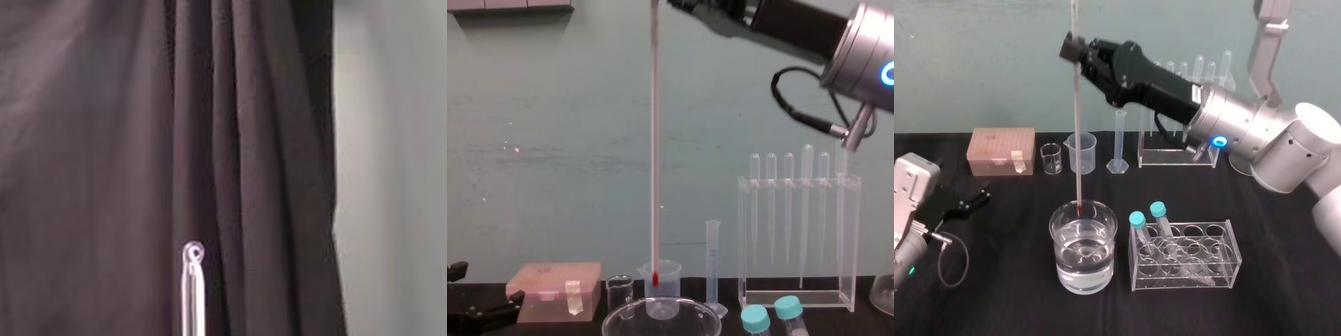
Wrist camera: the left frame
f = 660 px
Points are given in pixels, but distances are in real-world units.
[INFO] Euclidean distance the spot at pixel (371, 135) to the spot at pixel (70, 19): 64 centimeters
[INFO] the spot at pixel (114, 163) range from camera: 128 centimeters
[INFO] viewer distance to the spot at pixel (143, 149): 125 centimeters
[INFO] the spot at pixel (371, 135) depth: 134 centimeters
